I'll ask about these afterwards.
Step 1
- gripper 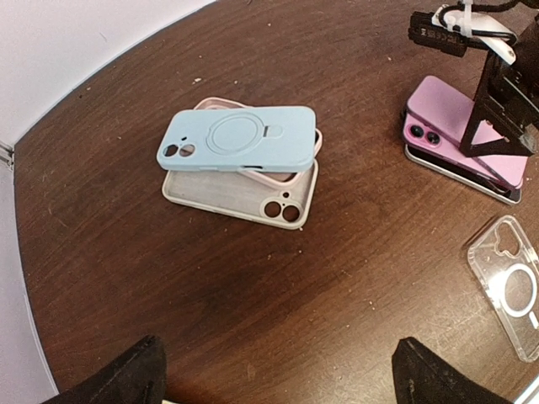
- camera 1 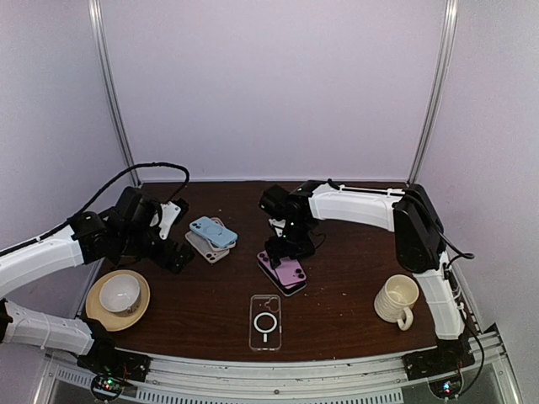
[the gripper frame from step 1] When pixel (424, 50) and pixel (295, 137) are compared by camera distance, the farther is pixel (424, 50).
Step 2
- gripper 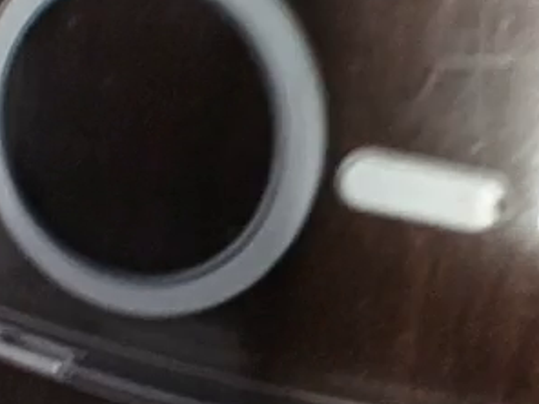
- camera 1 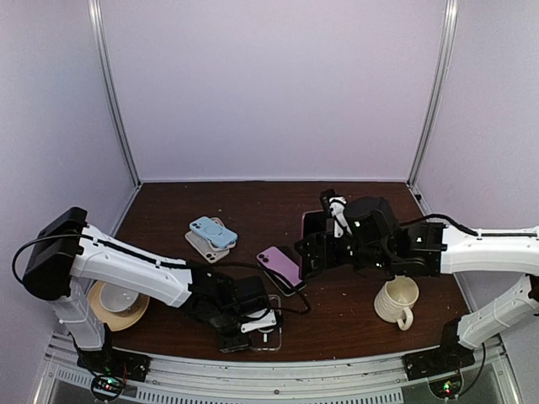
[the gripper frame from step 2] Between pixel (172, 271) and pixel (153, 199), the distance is 1 cm.
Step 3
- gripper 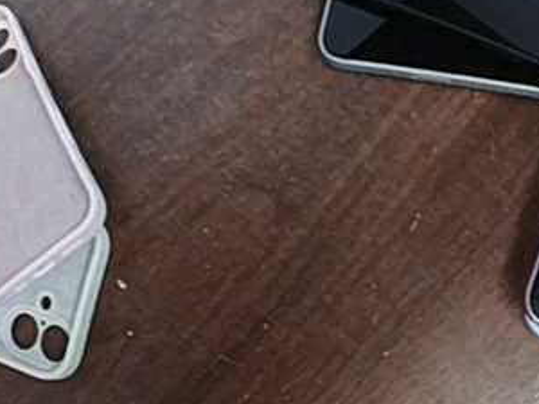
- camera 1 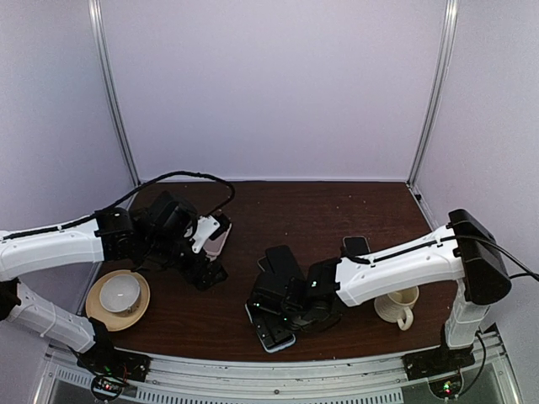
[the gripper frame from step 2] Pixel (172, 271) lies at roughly 9 cm from the camera.
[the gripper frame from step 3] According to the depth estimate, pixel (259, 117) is 27 cm from the camera.
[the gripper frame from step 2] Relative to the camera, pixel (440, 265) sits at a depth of 8 cm.
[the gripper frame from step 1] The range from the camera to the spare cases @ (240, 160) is 24 cm.
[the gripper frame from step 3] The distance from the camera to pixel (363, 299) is 24 cm.
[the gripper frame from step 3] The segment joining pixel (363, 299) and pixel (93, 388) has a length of 13 cm.
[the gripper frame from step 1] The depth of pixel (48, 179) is 33 cm.
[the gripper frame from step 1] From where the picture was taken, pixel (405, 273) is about 24 cm away.
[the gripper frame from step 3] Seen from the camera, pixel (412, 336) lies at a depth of 23 cm.
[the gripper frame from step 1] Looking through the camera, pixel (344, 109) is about 29 cm away.
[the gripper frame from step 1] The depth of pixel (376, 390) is 21 cm.
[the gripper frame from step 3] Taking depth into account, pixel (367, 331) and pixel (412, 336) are 2 cm apart.
